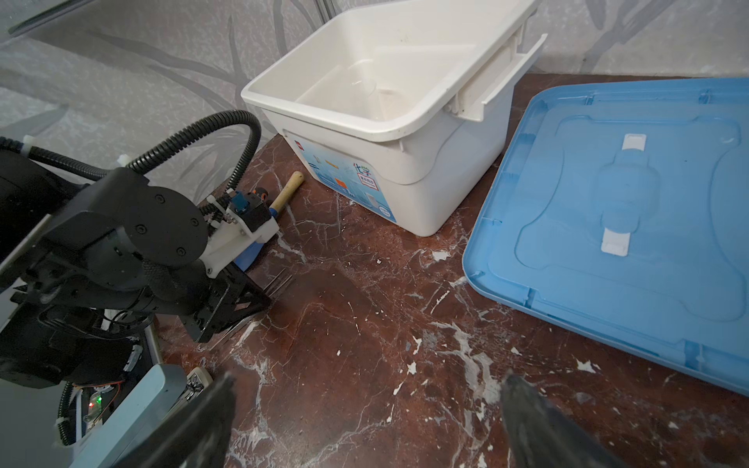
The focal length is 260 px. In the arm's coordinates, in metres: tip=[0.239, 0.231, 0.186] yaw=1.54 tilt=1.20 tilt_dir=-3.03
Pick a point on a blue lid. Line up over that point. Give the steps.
Blue lid: at (609, 241)
Going straight down, the gripper lands at: (437, 436)
Offset right in the picture ≈ 0.194 m
Offset up in the picture ≈ 0.136 m
Picture right, in the arm's axes = (cos(yaw), sin(yaw)) = (cos(1.54), sin(1.54)) = (0.031, 1.000)
Picture up, in the arm's axes = (-sin(yaw), cos(yaw)) = (-1.000, 0.031)
Move = offset right · picture right + offset up · picture up = 0.194 · (0.031, 1.000) + 0.136 · (-1.000, 0.031) = (-0.130, 0.198) m
Goal = tip + move = (0.239, 0.231) + (-0.130, 0.198) = (0.109, 0.429) m
Length of the move = √((-0.130)² + 0.198²) = 0.237 m
Already lined up (within 0.02 m)? 0.237 ≥ 0.02, so no
